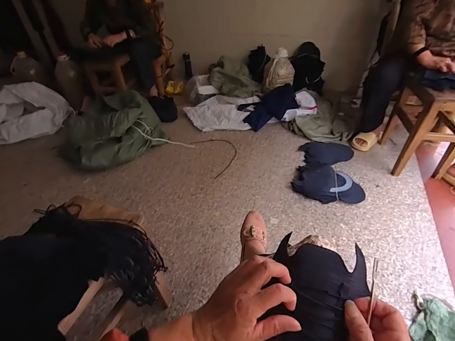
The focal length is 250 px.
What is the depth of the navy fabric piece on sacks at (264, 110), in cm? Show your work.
Endpoints: (242, 121), (295, 95)
Real span ≈ 38.1 cm
Span in the image = sqrt((295 - 242)^2 + (121 - 95)^2) = 59 px
Distance = focal length * real span / span in the image = 250 * 38.1 / 59 = 161.4 cm
